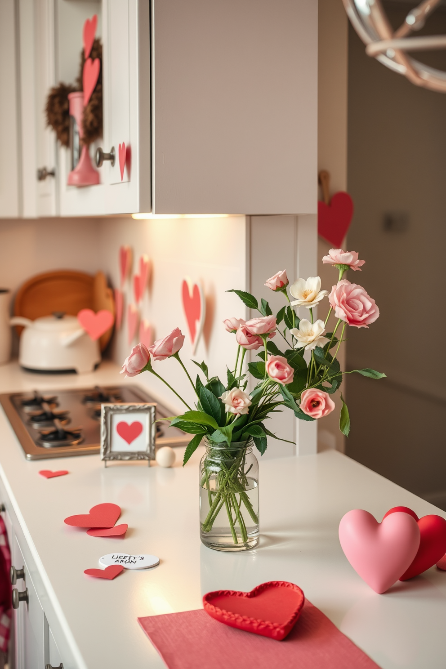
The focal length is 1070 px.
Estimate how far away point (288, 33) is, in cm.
199.0
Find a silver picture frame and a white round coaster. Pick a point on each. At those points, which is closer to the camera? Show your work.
Silver picture frame: at (131, 415), depth ~ 210.5 cm
White round coaster: at (129, 560), depth ~ 166.2 cm
Comparison: 166.2 < 210.5
Closer to the camera: white round coaster
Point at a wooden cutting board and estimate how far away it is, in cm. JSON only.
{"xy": [65, 296], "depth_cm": 337.8}
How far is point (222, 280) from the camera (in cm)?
221.2
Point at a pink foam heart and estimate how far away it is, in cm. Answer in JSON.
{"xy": [379, 546], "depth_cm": 156.3}
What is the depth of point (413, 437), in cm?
246.8
